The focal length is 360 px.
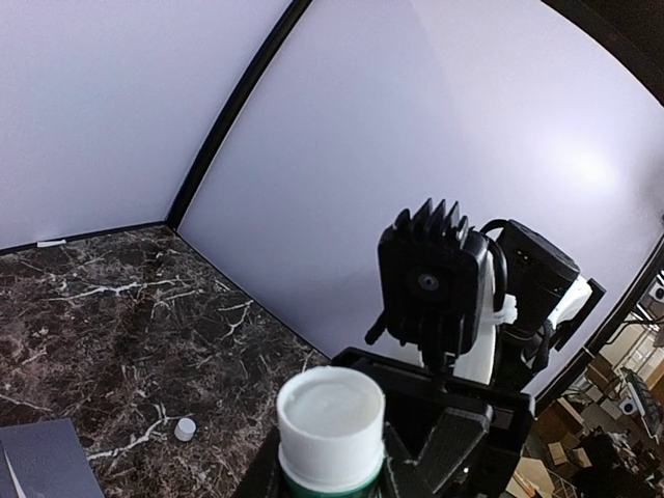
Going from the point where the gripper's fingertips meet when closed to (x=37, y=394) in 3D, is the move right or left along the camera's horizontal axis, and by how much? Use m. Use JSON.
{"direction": "left", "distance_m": 0.339}

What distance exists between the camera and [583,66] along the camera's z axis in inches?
21.67

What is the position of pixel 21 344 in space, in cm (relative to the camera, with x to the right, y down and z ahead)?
(-39.0, 12.2, 33.3)

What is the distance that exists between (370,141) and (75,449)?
735 millimetres

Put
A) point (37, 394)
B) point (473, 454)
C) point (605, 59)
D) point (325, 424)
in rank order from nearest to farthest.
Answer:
point (325, 424)
point (473, 454)
point (37, 394)
point (605, 59)

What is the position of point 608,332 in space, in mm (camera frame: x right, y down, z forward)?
(654, 188, 620)

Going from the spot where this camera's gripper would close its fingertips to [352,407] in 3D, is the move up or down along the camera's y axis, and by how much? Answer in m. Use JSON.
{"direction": "up", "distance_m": 0.024}

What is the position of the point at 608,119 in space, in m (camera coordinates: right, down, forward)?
(0.610, -0.279, 0.556)

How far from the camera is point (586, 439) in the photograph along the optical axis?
252.1 cm

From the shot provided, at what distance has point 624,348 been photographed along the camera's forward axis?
345.3cm

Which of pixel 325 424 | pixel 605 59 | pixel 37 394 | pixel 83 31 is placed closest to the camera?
pixel 325 424

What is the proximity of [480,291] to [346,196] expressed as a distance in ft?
2.18

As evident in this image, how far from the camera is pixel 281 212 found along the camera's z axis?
2.674 ft

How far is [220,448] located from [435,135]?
26.76 inches

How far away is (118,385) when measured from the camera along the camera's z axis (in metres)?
0.40

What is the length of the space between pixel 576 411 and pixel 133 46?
4.35 m

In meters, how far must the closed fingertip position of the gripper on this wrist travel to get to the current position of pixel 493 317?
0.09

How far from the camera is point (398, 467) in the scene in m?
0.07

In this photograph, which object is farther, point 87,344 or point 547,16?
point 547,16

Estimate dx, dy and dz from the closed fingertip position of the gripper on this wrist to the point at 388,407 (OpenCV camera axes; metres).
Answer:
(0.026, 0.014, 0.051)

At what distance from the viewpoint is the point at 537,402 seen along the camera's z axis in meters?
0.69

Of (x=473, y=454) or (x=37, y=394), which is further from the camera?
(x=37, y=394)

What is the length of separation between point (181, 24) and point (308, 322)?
693 millimetres

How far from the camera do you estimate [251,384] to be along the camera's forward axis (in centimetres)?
55.8

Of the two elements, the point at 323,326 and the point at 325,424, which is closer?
the point at 325,424

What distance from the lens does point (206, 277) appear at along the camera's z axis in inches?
29.49

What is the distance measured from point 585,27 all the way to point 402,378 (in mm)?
2810
